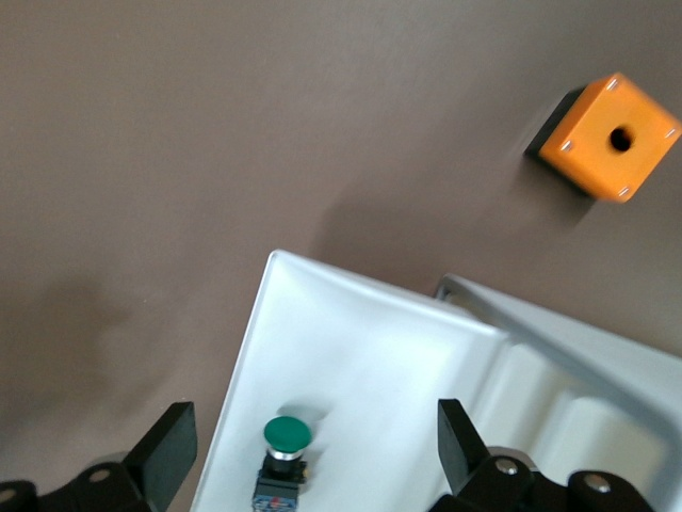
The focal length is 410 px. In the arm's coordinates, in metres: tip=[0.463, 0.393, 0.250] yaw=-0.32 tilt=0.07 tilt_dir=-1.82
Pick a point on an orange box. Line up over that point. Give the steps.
Orange box: pixel (607, 133)
Where the gripper would land: (326, 294)
Gap right in the picture ≈ 0.230 m
Gap up in the picture ≈ 0.123 m
Picture right, in the arm's axes = (cos(yaw), sin(yaw)) = (cos(-0.32), sin(-0.32)) = (0.949, -0.315)
Picture up, in the arm's axes = (-sin(yaw), cos(yaw)) = (0.315, 0.949)
Move = gap right * picture right + gap up * picture up = 0.230 * (0.949, -0.315) + 0.123 * (0.315, 0.949) = (0.257, 0.044) m
Goal = tip + move = (0.463, 0.393) + (0.257, 0.044) = (0.720, 0.437) m
Distance to move = sqrt(0.257^2 + 0.044^2) = 0.261 m
Lined up to begin with (within 0.02 m)? 0.261 >= 0.02, so no
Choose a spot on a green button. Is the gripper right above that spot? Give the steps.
Green button: pixel (288, 434)
Where the gripper would land: (326, 294)
Gap right in the picture ≈ -0.031 m
Gap up in the picture ≈ -0.103 m
Picture right, in the arm's axes = (cos(yaw), sin(yaw)) = (cos(-0.32), sin(-0.32)) = (0.949, -0.315)
Picture up, in the arm's axes = (-sin(yaw), cos(yaw)) = (0.315, 0.949)
Move = gap right * picture right + gap up * picture up = -0.031 * (0.949, -0.315) + (-0.103) * (0.315, 0.949) = (-0.062, -0.088) m
Goal = tip + move = (0.463, 0.393) + (-0.062, -0.088) = (0.401, 0.305) m
Distance to move = sqrt((-0.062)^2 + (-0.088)^2) = 0.108 m
Lined up (within 0.02 m)? 0.108 >= 0.02, so no
